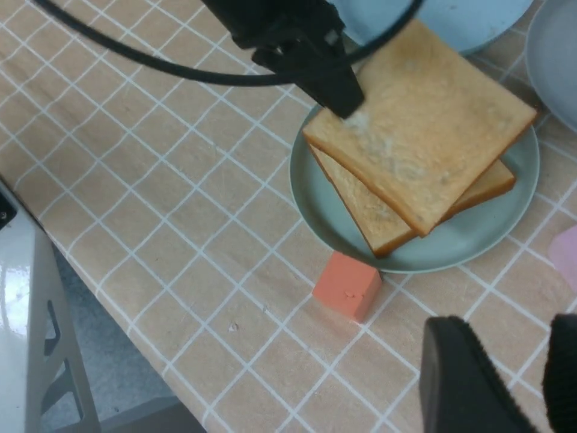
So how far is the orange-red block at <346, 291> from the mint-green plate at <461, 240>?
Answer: ~3.8 inches.
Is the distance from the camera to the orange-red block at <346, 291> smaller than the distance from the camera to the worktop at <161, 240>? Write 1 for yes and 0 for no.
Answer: 1
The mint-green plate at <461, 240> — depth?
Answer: ~15.8 inches.
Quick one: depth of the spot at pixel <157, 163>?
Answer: ~19.5 inches.
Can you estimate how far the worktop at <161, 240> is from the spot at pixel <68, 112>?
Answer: ~7.3 inches.
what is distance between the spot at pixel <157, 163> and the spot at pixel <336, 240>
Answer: ~7.3 inches.
